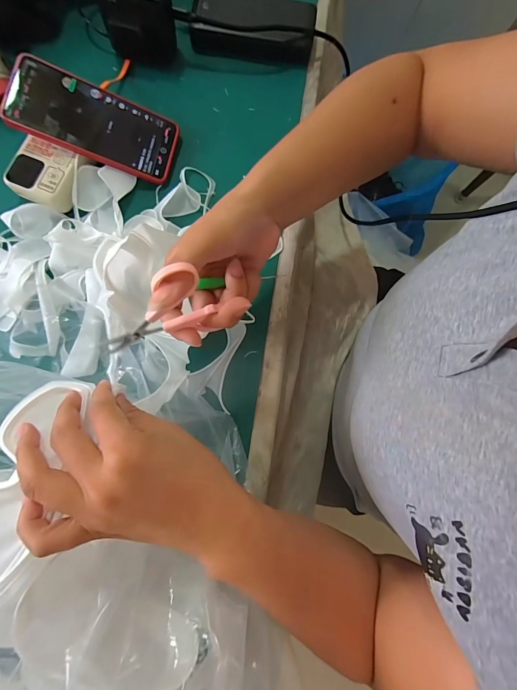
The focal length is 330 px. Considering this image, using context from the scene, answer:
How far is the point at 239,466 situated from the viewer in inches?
12.81

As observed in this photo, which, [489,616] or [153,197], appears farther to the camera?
[153,197]

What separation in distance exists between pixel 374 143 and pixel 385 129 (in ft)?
0.043

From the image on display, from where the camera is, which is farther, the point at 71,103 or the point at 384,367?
the point at 71,103

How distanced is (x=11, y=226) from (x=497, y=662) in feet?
1.685

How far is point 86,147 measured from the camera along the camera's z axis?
1.122ft

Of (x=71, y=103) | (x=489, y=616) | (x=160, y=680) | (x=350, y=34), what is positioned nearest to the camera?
(x=489, y=616)

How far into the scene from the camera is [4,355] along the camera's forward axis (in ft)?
1.058

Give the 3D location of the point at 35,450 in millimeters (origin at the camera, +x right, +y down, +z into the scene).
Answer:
(-139, 65, 206)

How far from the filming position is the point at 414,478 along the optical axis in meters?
0.219

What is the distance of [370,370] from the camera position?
28.0 cm

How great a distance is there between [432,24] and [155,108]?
3.408 feet

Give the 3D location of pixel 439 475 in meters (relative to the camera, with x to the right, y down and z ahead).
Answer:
(0.109, 0.078, 0.204)

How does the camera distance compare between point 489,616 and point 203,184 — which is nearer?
point 489,616

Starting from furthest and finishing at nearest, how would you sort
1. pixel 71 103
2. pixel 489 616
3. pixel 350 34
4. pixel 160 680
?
pixel 350 34
pixel 71 103
pixel 160 680
pixel 489 616

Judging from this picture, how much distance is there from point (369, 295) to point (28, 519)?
41.7 cm

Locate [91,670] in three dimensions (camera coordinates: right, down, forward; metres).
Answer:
(-0.105, 0.204, 0.216)

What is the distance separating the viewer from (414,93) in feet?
0.920

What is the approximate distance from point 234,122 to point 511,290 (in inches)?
14.54

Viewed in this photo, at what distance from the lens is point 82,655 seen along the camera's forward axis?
0.218m

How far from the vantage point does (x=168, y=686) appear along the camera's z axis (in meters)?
0.231

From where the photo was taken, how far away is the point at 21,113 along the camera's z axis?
0.319 m

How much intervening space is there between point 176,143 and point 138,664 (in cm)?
47.0
